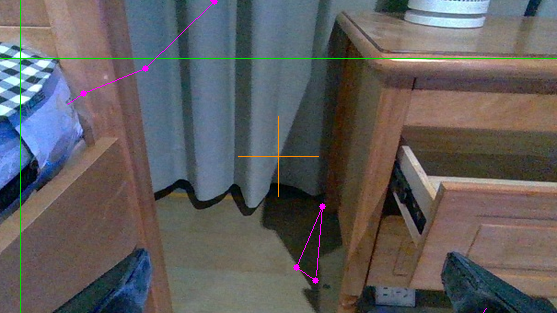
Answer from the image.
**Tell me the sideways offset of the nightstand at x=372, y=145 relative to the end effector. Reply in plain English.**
With respect to the gripper tips, the lateral displacement of the nightstand at x=372, y=145 is 14.4 centimeters to the right.

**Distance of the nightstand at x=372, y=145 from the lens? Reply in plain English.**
The depth of the nightstand at x=372, y=145 is 50.6 centimeters.

